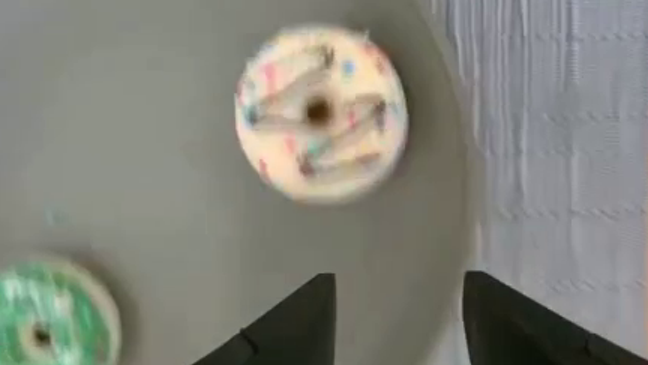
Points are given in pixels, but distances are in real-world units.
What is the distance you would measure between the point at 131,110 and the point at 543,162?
0.13 meters

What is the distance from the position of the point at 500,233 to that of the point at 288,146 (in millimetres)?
74

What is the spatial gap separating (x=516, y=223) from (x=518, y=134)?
2.9 cm

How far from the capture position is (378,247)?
148 millimetres

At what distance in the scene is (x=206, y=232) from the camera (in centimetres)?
16.0

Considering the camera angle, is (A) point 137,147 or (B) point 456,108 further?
(A) point 137,147

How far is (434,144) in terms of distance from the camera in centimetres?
14.1

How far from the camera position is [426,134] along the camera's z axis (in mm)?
142

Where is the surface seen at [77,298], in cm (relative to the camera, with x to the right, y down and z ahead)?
(-7.5, 3.5, 15.0)

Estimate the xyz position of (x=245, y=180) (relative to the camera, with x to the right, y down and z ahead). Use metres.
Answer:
(-0.025, 0.000, 0.157)

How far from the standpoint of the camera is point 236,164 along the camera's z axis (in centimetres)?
15.7

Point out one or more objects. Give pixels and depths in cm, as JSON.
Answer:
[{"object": "pale yellow sprinkled donut", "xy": [320, 108], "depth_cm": 13.8}, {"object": "tiny green donut", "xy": [38, 323], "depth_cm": 15.3}]

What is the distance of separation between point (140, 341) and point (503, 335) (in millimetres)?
128

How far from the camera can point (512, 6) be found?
15.0 centimetres

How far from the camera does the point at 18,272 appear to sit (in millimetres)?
151

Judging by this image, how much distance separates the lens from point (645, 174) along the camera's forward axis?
0.15 m

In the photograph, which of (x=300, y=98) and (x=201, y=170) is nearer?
(x=300, y=98)
